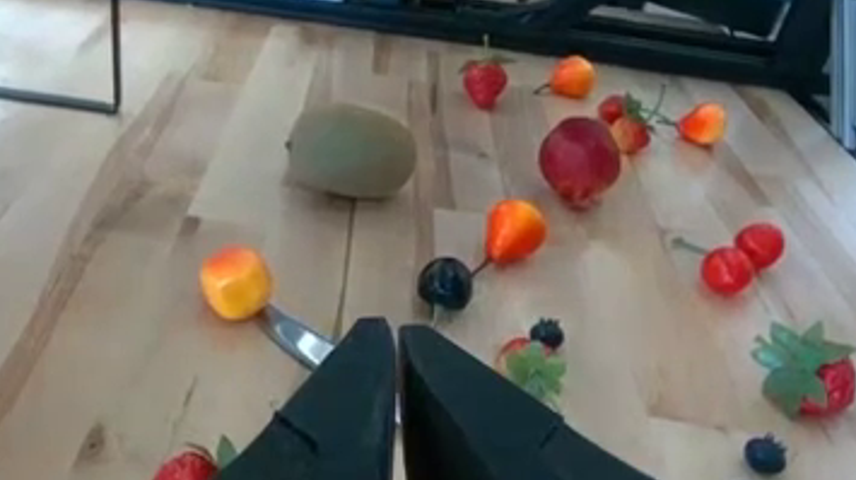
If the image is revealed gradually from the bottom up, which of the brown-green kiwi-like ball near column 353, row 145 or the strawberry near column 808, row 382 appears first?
the strawberry
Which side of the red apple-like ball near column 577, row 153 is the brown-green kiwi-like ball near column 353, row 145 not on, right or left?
right
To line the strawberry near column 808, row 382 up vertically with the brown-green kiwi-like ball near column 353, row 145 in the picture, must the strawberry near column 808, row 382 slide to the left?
yes
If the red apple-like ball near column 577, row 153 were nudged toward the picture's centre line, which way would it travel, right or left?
left
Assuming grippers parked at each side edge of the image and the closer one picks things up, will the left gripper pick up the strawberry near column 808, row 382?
no
